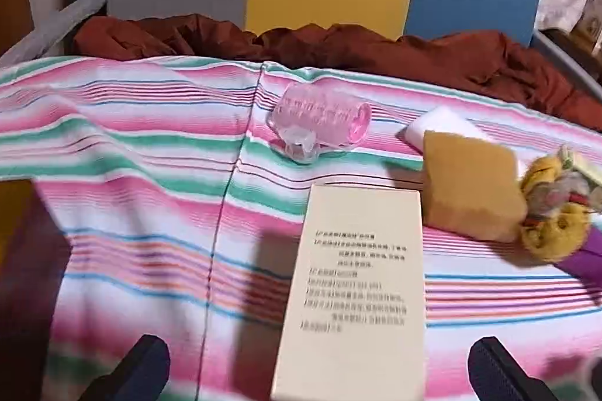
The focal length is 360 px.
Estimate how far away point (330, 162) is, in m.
0.250
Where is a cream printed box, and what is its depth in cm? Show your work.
Location: (355, 297)
Edges: (288, 299), (426, 310)
Span in pixels = √((426 - 288)² + (310 - 299)²) = 138 px
True span ≈ 4.9 cm
Distance from the camera = focal length · true span / span in pixels = 360 · 4.9 / 138 = 12.8 cm
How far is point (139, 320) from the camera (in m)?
0.156
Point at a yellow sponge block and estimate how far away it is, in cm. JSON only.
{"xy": [472, 186], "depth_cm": 20.2}
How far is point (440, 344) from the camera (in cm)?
17.2
